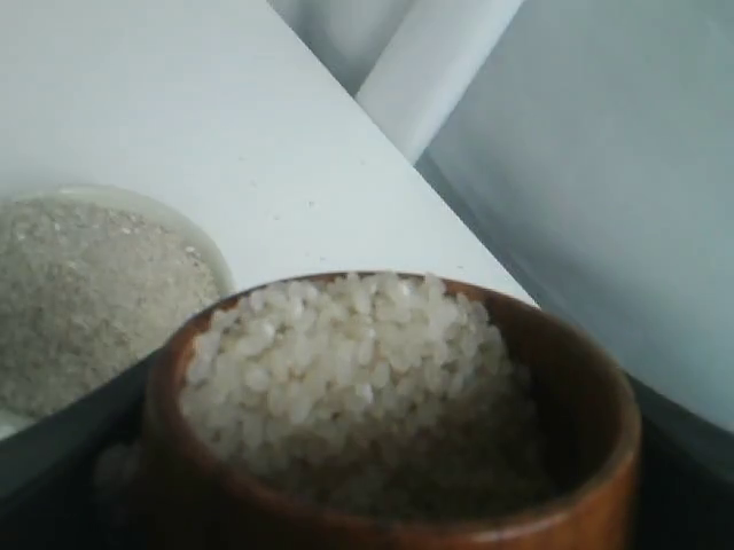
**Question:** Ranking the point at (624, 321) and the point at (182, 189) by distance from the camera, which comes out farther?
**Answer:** point at (624, 321)

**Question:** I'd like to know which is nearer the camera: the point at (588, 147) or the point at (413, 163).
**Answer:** point at (588, 147)

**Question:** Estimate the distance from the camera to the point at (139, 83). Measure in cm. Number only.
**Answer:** 41.7

